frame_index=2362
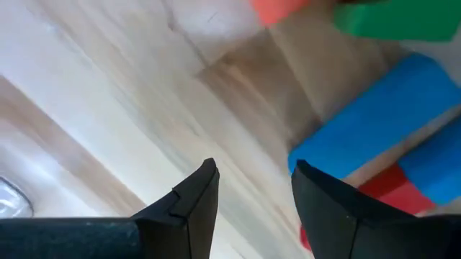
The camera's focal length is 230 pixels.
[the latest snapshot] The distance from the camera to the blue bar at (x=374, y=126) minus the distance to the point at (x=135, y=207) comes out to -2.4 inches.
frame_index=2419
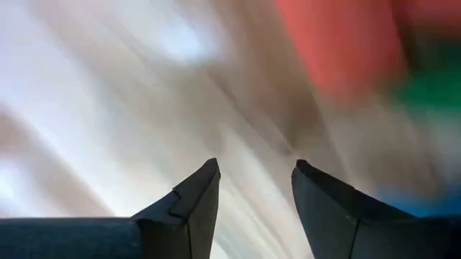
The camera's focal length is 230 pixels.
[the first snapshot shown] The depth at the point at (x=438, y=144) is 4.4 inches.
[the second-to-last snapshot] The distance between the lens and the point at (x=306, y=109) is 4.6 inches.
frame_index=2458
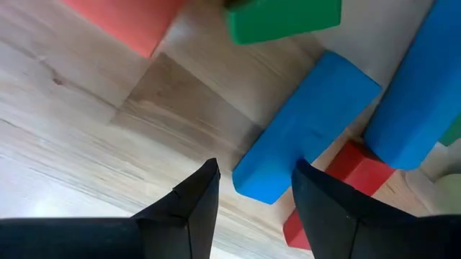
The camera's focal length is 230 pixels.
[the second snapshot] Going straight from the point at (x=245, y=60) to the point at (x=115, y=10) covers 2.1 inches.
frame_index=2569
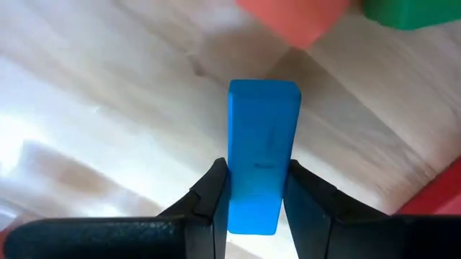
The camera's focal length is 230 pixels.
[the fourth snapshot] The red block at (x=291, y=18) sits 2.6 inches from the camera.
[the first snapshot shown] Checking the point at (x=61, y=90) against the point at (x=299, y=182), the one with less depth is the point at (x=299, y=182).
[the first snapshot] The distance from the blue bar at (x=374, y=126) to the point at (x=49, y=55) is 6.4 inches.
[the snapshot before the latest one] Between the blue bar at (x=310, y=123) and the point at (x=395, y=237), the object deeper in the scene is the blue bar at (x=310, y=123).
